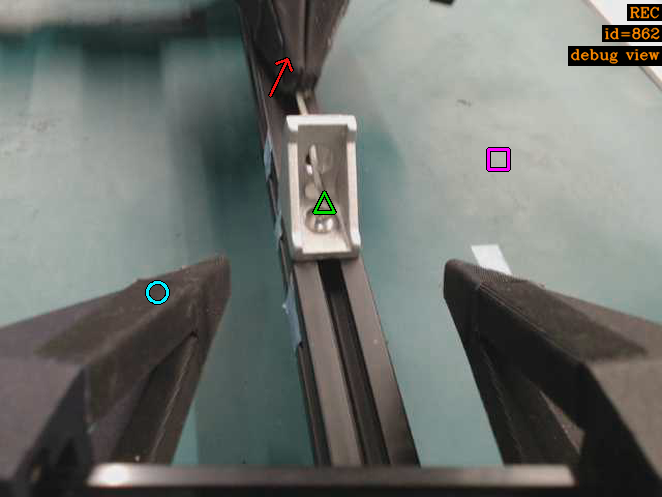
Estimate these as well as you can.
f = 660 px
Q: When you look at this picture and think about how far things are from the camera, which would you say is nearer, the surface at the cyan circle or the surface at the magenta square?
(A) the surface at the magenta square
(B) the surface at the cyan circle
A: (B) the surface at the cyan circle
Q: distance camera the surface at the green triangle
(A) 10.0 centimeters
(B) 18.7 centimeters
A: (B) 18.7 centimeters
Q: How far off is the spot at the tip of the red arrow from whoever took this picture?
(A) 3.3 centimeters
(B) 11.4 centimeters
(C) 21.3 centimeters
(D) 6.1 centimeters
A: (C) 21.3 centimeters
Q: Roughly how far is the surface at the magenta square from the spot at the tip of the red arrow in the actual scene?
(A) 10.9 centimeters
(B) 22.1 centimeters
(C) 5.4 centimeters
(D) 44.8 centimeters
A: (A) 10.9 centimeters
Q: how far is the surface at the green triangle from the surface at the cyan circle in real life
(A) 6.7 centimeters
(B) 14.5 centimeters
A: (A) 6.7 centimeters
